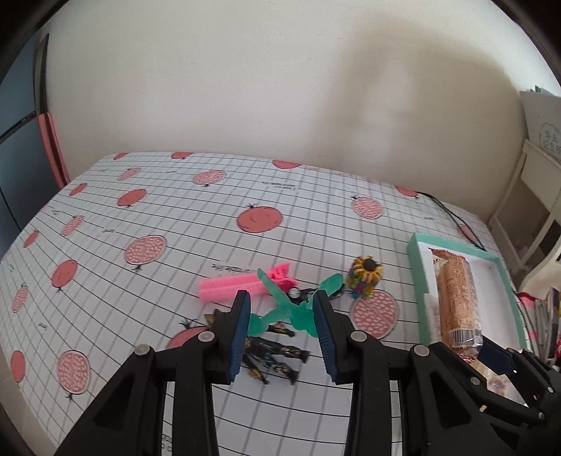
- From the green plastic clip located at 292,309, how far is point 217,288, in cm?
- 11.4 centimetres
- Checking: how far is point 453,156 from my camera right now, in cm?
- 38.7 centimetres
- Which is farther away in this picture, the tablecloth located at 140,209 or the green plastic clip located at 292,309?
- the tablecloth
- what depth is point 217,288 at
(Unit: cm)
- 21.7 centimetres
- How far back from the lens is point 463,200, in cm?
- 44.4 centimetres
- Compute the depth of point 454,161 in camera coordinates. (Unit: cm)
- 39.3 centimetres
